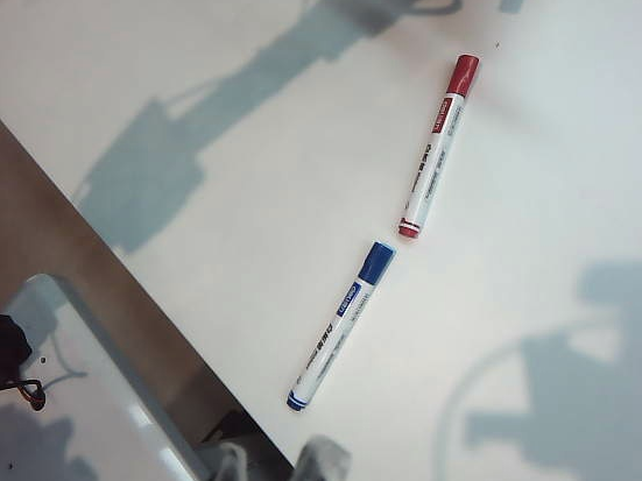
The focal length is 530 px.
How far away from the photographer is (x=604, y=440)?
13.57 inches

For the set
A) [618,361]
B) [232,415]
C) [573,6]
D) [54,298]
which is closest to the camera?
[618,361]

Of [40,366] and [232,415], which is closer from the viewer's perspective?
[40,366]

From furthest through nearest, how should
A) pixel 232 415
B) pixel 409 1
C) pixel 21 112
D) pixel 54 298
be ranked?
pixel 232 415 > pixel 21 112 > pixel 54 298 > pixel 409 1

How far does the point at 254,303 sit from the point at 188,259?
0.079m

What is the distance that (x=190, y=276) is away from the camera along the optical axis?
47.4 centimetres

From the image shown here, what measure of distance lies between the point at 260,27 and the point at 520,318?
34.0 centimetres

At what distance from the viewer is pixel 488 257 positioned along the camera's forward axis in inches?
15.27

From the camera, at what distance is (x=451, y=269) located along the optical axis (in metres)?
0.396

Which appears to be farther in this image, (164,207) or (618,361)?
(164,207)

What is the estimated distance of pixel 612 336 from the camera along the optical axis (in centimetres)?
35.3

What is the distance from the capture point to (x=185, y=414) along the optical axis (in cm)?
134.5

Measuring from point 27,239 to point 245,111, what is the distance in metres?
1.412

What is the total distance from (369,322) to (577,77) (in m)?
0.236

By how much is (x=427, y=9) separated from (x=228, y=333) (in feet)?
1.034

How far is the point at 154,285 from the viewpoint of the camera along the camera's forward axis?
485mm

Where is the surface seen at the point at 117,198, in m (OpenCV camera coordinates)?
(-0.198, -0.041, 0.516)

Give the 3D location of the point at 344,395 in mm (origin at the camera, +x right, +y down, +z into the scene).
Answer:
(18, 120, 408)

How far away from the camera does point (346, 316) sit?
406mm

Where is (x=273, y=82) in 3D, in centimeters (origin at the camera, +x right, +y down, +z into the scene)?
(-4.3, -14.2, 47.7)

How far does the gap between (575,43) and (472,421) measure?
0.931 ft

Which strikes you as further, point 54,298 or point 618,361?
point 54,298

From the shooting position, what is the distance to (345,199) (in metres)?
0.434
